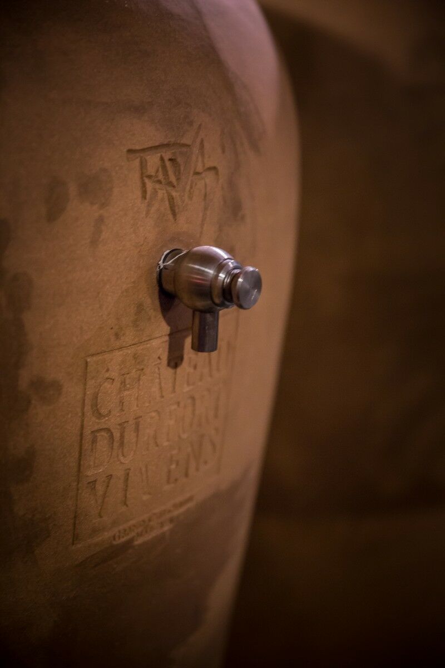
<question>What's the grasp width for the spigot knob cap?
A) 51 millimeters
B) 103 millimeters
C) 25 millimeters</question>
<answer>C</answer>
